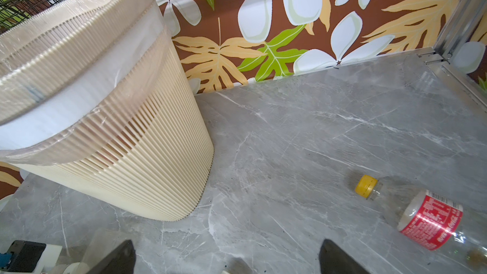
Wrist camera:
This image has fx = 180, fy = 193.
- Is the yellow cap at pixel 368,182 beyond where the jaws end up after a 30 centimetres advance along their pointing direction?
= Nope.
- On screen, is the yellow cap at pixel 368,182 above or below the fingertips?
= Above.
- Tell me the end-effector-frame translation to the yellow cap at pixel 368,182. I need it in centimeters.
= right: 20.3, down: 7.3 and forward: 15.2
